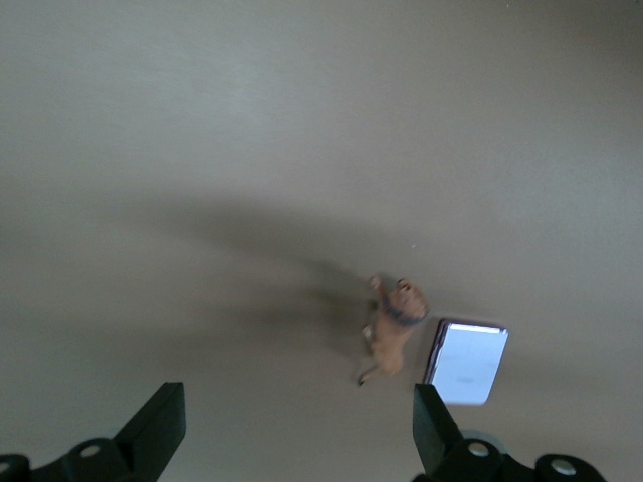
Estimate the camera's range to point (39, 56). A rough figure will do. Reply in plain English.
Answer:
280 millimetres, roughly.
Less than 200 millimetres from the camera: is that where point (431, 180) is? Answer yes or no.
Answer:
No.
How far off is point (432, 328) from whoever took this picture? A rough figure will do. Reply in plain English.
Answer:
395 millimetres, roughly.
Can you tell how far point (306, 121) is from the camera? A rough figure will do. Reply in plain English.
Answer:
325 millimetres, roughly.
